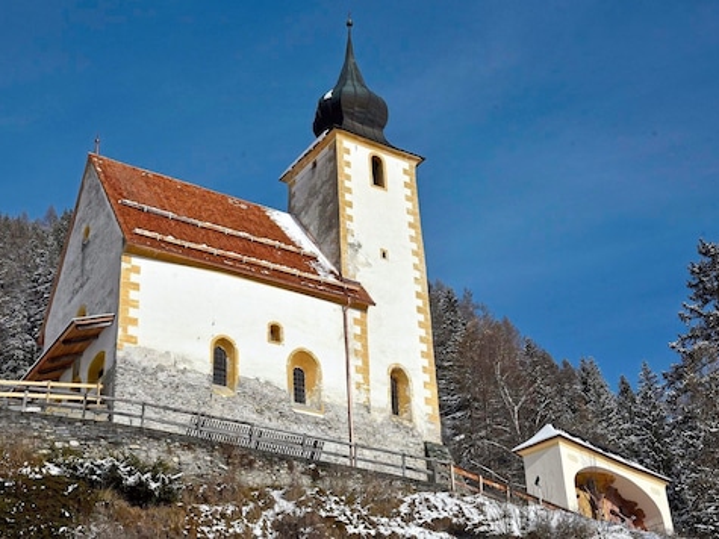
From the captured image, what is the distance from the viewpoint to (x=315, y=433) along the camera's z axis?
2541 centimetres

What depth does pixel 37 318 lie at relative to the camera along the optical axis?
42.3 m

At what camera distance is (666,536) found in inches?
956

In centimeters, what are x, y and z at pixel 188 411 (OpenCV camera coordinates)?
(-374, 310, 2276)

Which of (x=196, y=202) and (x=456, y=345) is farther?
(x=456, y=345)

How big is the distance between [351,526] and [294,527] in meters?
1.41

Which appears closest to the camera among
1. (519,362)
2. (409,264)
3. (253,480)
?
(253,480)

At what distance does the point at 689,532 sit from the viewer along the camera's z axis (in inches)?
1309

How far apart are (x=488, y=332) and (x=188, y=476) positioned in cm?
3885

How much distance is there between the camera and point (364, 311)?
93.3 feet

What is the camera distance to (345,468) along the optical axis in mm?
22233

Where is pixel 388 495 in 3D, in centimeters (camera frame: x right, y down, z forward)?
(60, 475, 2190)

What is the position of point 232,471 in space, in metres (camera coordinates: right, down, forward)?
(-2.53, 4.02, 20.73)

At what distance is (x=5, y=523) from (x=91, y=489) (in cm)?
206

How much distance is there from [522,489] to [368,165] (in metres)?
10.8

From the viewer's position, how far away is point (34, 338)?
4131cm

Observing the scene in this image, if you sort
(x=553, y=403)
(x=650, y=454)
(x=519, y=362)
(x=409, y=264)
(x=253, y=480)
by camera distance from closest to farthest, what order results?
(x=253, y=480) < (x=409, y=264) < (x=650, y=454) < (x=553, y=403) < (x=519, y=362)

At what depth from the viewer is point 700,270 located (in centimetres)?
4030

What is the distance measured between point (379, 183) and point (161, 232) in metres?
8.57

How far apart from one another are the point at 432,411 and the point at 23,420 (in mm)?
12147

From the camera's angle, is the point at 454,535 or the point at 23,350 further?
the point at 23,350

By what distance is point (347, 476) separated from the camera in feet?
72.5

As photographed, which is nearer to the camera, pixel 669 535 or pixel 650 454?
pixel 669 535
